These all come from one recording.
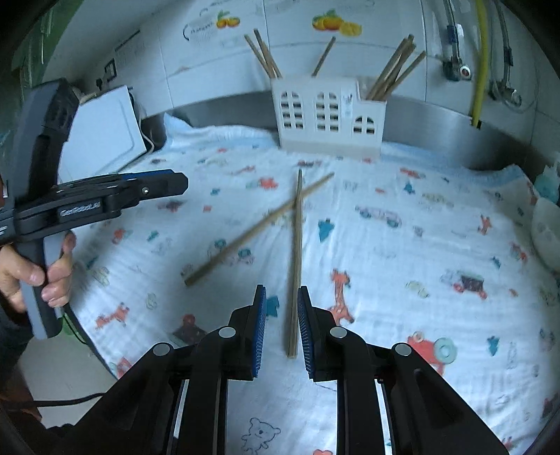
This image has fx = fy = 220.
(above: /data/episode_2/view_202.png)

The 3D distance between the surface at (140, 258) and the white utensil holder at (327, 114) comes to 13 in.
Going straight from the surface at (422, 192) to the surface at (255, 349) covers 12 in.
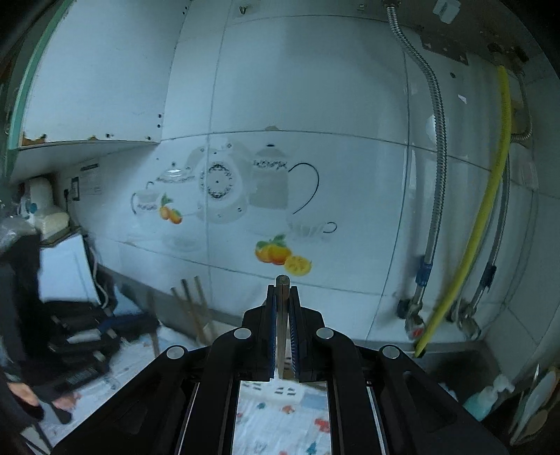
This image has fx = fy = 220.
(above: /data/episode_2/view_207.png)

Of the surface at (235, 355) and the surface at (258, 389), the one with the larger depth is the surface at (258, 389).
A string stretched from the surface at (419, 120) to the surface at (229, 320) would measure 20 in.
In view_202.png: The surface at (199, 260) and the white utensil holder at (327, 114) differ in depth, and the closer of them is the surface at (199, 260).
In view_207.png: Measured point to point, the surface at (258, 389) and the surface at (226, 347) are 13 in apart.
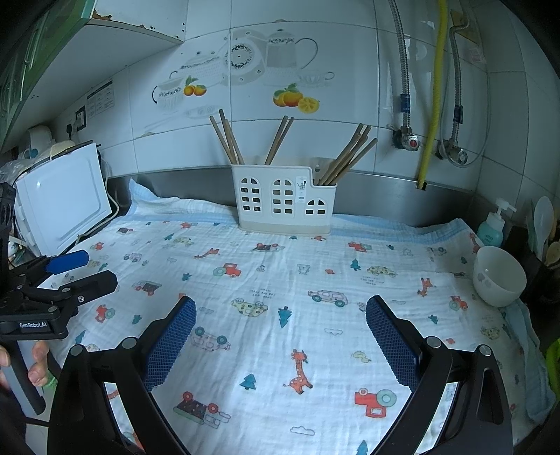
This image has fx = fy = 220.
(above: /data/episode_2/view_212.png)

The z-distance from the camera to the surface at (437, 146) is 15 in.
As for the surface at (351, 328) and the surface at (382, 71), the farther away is the surface at (382, 71).
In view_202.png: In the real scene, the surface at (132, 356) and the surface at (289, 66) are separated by 21 in, point to point.
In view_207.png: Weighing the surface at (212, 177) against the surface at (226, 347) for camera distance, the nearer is the surface at (226, 347).
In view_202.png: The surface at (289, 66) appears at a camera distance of 14 in.
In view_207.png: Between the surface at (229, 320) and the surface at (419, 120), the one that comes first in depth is the surface at (419, 120).
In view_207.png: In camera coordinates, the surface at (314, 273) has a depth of 14 in.
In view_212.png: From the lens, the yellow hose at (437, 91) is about 11 in away.
